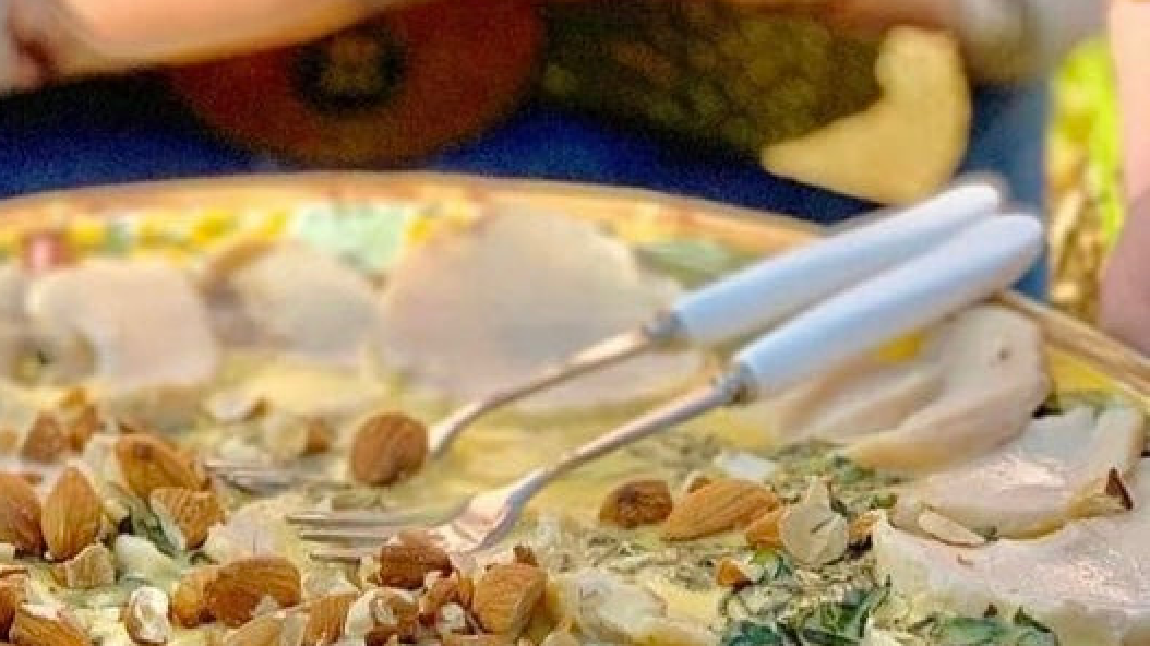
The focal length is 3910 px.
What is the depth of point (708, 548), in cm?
66.4
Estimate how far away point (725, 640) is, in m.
0.631
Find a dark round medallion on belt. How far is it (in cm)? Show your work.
Location: (376, 86)
Endpoints: (197, 116), (537, 51)
Span in the image = sqrt((537 - 197)^2 + (116 - 51)^2) = 346 px
Actual span: about 7.2 cm
Distance from the camera = focal length * actual span / span in the image = 3910 * 7.2 / 346 = 81.4 cm
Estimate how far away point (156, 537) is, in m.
0.671
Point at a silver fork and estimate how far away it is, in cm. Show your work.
Location: (703, 313)
Endpoints: (232, 483), (1004, 195)
Span in the image = sqrt((1004 - 232)^2 + (483 - 195)^2) = 824 px
Actual span: about 15.1 cm
Distance from the camera = focal length * actual span / span in the image = 3910 * 15.1 / 824 = 71.7 cm
